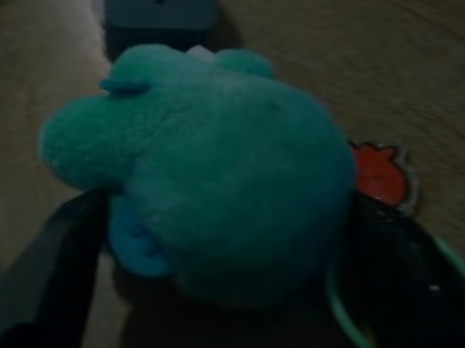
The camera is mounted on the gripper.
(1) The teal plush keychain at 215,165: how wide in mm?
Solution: 76 millimeters
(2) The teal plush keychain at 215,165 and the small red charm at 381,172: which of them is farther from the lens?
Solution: the small red charm
